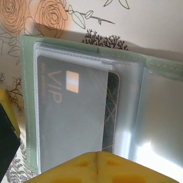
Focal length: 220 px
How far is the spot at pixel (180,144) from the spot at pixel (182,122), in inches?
~0.4 inches.
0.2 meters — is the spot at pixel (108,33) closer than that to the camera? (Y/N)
Y.
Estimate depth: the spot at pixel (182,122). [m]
~0.094 meters.
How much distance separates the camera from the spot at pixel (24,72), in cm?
~15.6 centimeters.
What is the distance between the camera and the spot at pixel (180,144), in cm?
~9.7 centimeters.
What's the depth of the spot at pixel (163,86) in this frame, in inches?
~3.8 inches.
